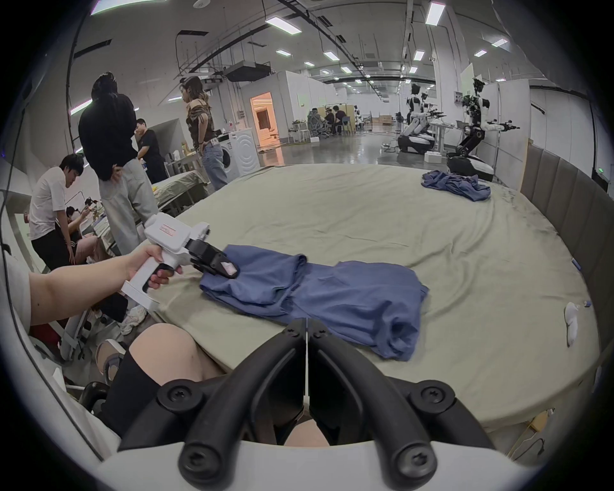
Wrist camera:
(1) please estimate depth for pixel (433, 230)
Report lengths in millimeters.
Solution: Looking through the camera, pixel (433, 230) is about 429 millimeters away.
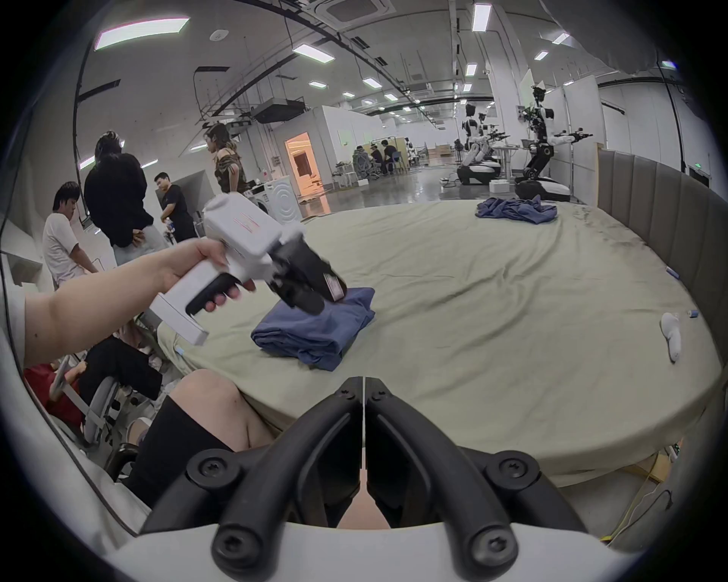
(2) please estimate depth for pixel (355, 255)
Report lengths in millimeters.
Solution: Looking through the camera, pixel (355, 255) is about 680 millimeters away.
